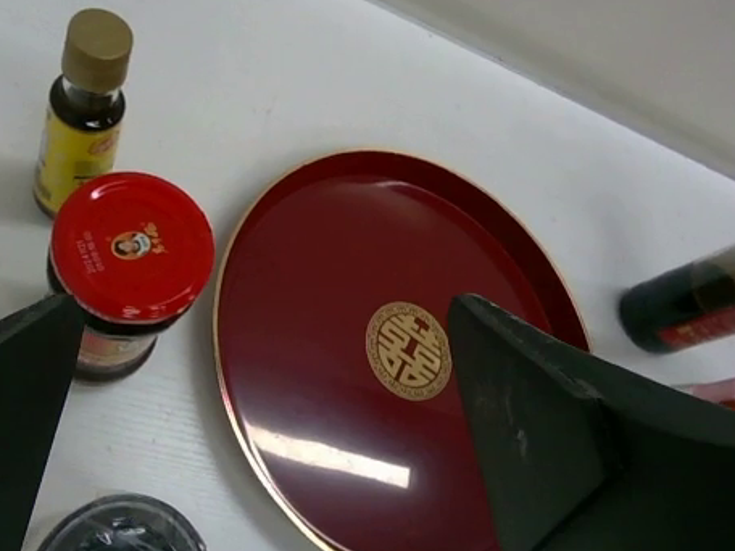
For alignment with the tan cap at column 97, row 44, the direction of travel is left.
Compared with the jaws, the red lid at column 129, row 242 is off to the left.
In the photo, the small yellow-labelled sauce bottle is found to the left of the gripper.
